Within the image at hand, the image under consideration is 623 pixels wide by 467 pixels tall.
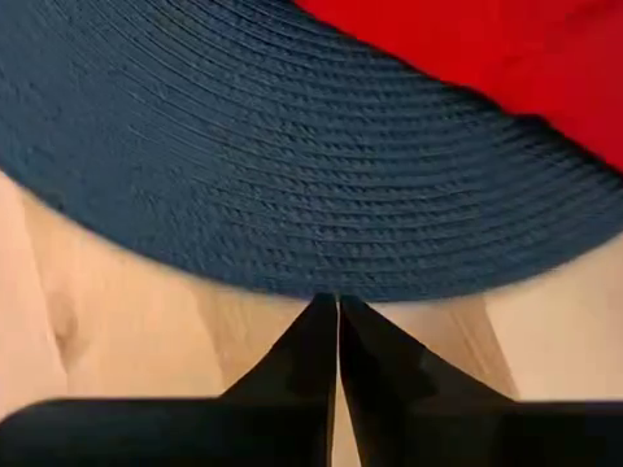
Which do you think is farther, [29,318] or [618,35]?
[618,35]

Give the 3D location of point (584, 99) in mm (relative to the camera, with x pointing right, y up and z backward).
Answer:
(103, 51, -160)

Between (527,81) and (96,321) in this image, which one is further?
(527,81)

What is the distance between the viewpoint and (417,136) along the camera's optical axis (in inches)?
5.96

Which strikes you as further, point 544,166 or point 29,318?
point 544,166

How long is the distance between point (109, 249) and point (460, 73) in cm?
13.8

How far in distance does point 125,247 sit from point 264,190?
0.160ft

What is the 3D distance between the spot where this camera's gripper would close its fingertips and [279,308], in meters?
0.03

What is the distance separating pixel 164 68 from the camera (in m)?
0.14

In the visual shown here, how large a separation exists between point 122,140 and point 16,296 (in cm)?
6.0

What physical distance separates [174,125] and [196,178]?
0.02 metres

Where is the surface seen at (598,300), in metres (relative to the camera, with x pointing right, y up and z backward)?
(0.102, -0.024, -0.151)

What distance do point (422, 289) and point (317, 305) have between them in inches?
2.26

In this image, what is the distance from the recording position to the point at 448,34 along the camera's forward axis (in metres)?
0.16

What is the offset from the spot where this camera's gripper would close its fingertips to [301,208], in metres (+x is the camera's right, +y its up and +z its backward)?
(-0.010, 0.029, -0.032)

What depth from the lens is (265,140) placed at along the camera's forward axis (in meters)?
0.14

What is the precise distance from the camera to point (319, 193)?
0.469ft

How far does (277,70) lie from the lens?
14.9 cm

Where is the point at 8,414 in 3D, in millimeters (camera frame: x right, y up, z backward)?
(-91, -54, -121)

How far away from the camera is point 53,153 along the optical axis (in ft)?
0.44

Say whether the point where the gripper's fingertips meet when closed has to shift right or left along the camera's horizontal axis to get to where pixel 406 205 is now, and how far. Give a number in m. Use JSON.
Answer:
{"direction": "right", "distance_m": 0.026}

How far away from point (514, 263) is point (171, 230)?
0.383 feet

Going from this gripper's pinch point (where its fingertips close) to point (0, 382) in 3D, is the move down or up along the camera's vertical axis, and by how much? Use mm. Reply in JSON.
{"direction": "down", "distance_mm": 25}

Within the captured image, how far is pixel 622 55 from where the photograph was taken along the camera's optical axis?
16.6 centimetres

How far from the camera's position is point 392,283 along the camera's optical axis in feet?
0.46
